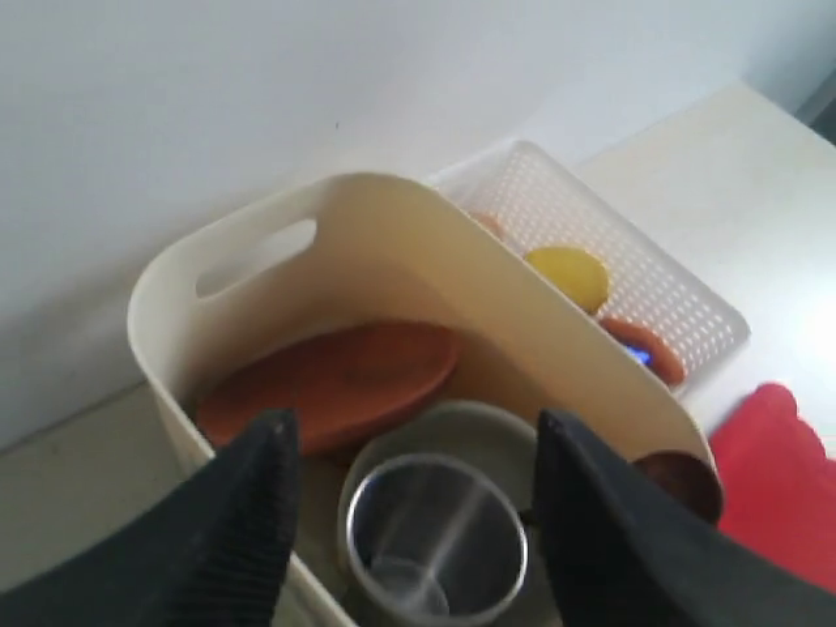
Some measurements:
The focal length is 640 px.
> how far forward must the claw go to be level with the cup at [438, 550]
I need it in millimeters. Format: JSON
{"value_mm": 160}
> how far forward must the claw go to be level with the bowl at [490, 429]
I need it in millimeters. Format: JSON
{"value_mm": 192}
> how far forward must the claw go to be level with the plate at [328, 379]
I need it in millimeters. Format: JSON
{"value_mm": 217}
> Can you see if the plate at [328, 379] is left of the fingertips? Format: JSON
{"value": true}
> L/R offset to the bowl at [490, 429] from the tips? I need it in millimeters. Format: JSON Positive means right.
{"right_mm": 38}
